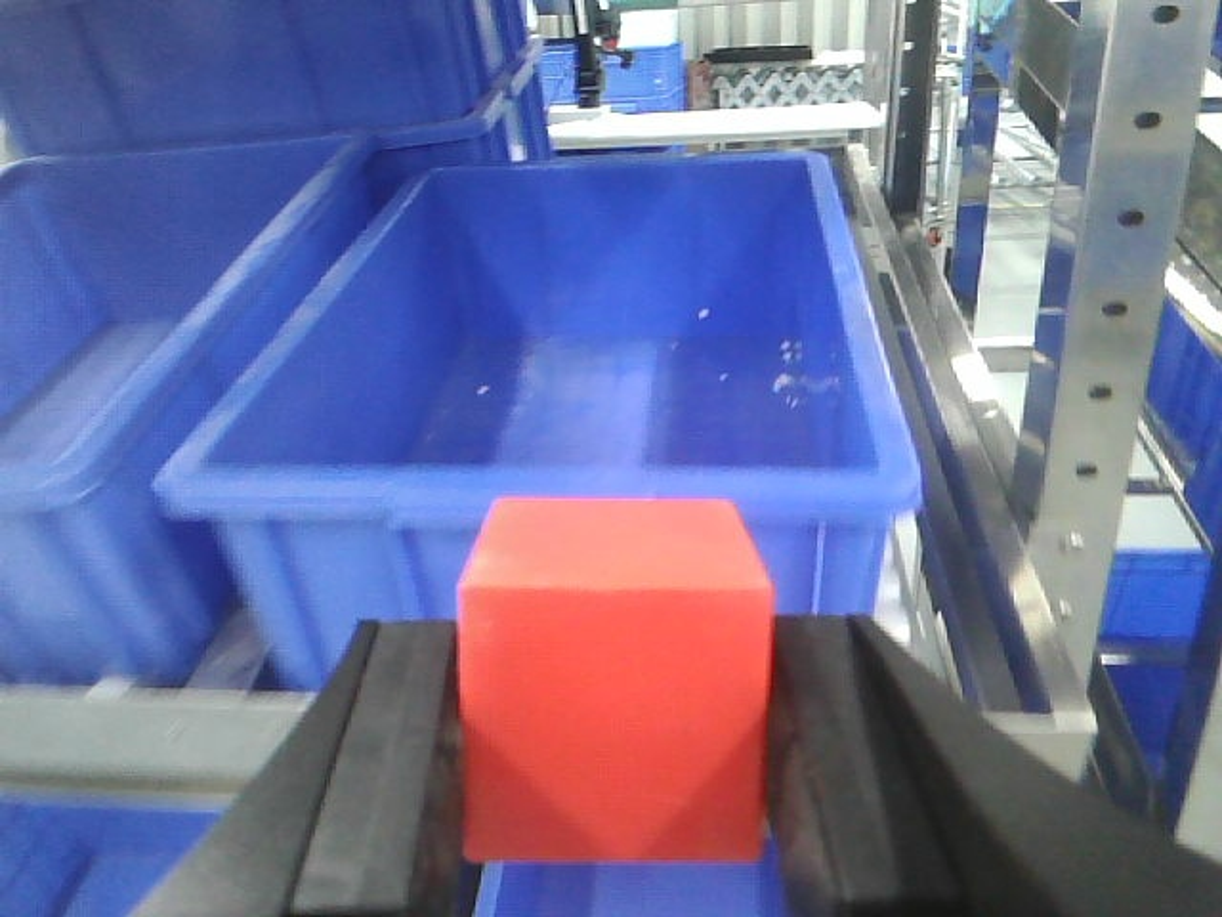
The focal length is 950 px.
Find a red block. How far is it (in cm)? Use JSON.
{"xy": [617, 616], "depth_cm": 10.0}
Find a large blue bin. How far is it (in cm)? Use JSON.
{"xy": [613, 325], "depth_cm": 90.8}
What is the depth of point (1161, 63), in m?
0.461
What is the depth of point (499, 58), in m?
1.001
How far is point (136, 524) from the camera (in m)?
0.534
